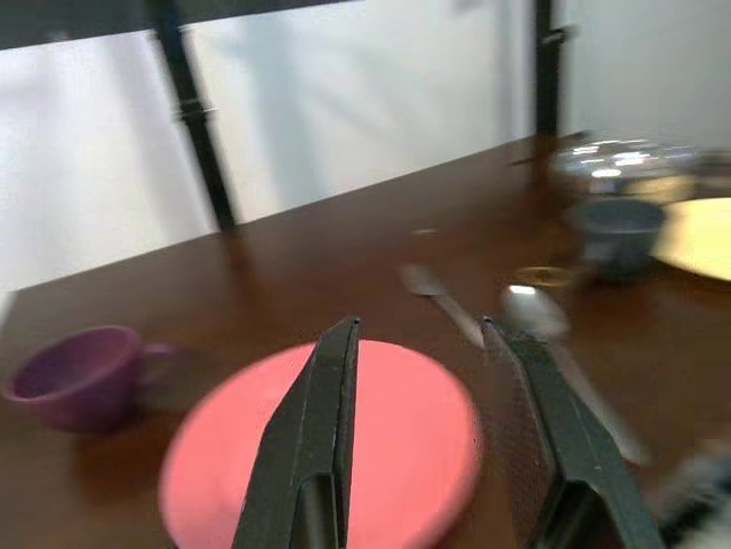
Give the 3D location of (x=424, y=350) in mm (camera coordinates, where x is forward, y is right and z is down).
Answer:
(382, 48, 67)

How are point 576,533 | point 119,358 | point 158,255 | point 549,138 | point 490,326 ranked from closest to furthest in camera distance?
point 576,533 < point 490,326 < point 119,358 < point 158,255 < point 549,138

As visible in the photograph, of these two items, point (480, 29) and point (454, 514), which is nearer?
point (454, 514)

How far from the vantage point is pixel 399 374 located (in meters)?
0.342

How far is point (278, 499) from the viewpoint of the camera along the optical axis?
61 mm

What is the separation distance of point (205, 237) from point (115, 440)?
0.412 m

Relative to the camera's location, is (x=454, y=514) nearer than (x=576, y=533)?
No

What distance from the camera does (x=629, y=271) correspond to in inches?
16.15

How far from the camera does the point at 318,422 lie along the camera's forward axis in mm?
71

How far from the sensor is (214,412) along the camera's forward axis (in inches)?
13.07

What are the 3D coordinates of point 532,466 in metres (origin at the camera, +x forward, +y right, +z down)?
(0.073, 0.026, 0.031)

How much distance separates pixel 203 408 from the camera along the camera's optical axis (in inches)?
13.17

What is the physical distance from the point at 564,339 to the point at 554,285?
0.283ft

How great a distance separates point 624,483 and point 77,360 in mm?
420

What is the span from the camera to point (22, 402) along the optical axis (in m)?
0.316

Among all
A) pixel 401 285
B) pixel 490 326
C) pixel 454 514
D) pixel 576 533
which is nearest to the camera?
pixel 576 533

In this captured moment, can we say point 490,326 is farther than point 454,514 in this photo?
No

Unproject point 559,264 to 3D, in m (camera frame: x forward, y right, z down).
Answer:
(0.471, 0.197, -0.005)

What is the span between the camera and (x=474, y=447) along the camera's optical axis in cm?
27.7

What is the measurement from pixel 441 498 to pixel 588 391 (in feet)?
0.434

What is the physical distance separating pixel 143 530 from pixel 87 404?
10.5cm

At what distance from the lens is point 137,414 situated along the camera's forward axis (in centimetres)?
36.5

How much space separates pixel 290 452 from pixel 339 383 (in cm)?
1.5
